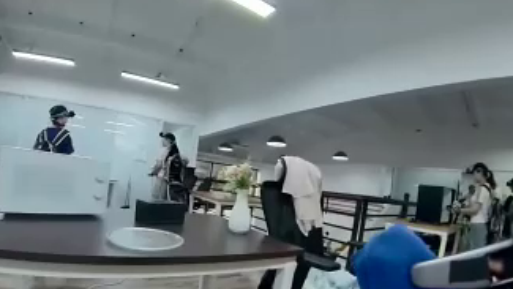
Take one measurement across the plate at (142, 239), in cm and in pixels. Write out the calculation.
True span: about 25.0 cm
Edges: (108, 239), (182, 239)
Span in pixels = 182 - 108 = 74 px
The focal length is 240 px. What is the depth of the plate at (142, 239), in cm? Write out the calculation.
Distance = focal length * true span / span in pixels = 240 * 25.0 / 74 = 81.1 cm
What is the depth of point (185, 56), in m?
5.10
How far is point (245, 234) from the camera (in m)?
1.07
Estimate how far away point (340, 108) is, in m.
3.21
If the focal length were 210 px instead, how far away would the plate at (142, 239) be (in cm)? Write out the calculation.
Distance = focal length * true span / span in pixels = 210 * 25.0 / 74 = 70.9 cm
